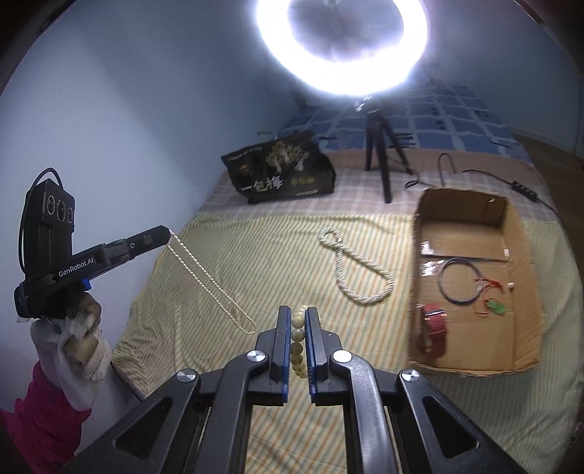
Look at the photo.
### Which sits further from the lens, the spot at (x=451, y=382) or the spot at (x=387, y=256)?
the spot at (x=387, y=256)

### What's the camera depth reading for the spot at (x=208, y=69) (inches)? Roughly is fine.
~22 inches

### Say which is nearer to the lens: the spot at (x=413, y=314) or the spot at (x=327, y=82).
the spot at (x=413, y=314)

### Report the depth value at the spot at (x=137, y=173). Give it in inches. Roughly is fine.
~19 inches

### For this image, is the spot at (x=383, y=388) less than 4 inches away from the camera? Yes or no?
yes

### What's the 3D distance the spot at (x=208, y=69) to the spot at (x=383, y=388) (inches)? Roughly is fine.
~37 inches

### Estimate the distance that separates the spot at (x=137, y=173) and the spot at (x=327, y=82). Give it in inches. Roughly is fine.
~20 inches

